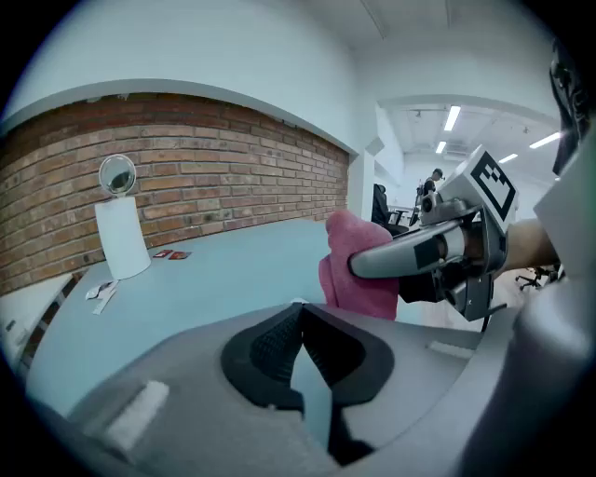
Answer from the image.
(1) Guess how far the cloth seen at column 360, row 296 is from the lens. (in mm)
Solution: 120 mm
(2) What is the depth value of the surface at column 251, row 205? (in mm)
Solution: 774 mm
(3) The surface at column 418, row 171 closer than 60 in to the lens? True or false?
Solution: false
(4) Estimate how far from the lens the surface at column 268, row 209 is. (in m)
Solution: 0.862 m
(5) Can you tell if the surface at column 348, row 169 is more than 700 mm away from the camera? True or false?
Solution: true
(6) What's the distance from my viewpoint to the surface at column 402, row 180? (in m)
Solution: 3.707 m
